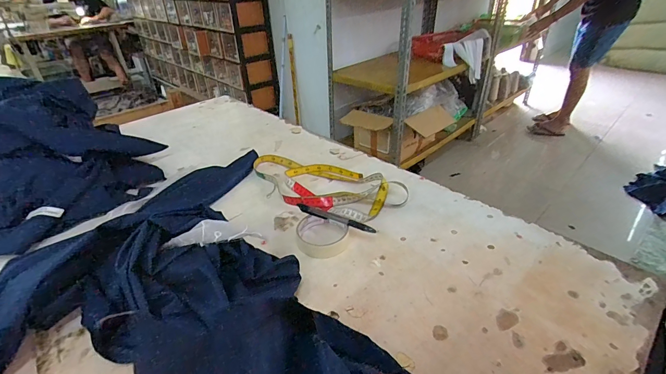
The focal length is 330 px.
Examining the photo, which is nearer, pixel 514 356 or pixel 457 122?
pixel 514 356

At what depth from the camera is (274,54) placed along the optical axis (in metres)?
2.160

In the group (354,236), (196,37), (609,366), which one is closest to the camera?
(609,366)

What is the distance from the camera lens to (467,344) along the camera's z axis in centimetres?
37.6

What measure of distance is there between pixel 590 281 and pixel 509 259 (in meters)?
0.096

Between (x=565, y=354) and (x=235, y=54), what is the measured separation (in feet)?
7.104

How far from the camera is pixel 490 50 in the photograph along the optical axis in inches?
77.63

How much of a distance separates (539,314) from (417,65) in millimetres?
1718

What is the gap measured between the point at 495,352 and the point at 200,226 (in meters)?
0.369

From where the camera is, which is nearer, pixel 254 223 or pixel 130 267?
pixel 130 267

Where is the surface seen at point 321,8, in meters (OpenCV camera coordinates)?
(-0.060, -0.912, 1.698)

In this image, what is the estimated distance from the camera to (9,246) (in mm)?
544

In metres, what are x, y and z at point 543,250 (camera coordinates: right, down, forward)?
(0.308, 0.093, 0.488)

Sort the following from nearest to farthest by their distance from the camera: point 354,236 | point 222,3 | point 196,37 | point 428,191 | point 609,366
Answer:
point 609,366, point 354,236, point 428,191, point 222,3, point 196,37

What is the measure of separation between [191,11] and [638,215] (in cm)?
276.6

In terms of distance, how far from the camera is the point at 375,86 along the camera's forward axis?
5.749 feet

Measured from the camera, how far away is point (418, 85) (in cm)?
172.8

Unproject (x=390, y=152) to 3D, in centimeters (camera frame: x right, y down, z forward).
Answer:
(30.4, -18.0, 176.3)

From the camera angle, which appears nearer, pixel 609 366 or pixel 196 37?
pixel 609 366

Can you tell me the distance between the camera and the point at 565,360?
1.166 feet

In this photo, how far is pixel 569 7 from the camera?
2.162 m

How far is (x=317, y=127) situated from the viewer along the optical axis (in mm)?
2067

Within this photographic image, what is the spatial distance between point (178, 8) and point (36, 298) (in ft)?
7.972
